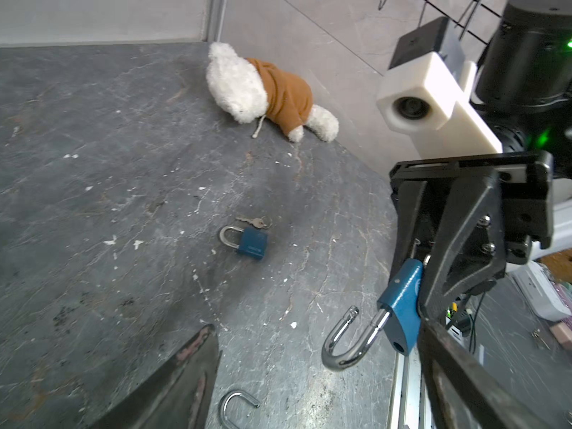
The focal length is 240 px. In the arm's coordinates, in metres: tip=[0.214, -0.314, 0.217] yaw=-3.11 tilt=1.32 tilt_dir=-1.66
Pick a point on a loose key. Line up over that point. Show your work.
Loose key: at (255, 222)
Going straight down, the gripper lands at: (227, 424)
Gap right in the image ≈ -0.018 m (measured parallel to the ground, though from here the point appears right of the landing spot)
Gap up in the image ≈ 0.218 m
Image right, in the arm's axes = (cos(yaw), sin(yaw)) = (cos(-3.11), sin(-3.11)) = (-1.000, -0.032)
Image up, in the arm's axes = (-sin(yaw), cos(yaw)) = (0.032, -1.000)
Move = gap right * image right + gap up * image up = -0.018 * (-1.000, -0.032) + 0.218 * (0.032, -1.000) = (0.025, -0.217) m
New position = tip + move = (0.214, -0.314) + (0.025, -0.217) = (0.239, -0.531) m
Distance to move = sqrt(0.025^2 + (-0.217)^2) = 0.218 m
Lined up before the move (within 0.02 m)? 0.218 >= 0.02, so no
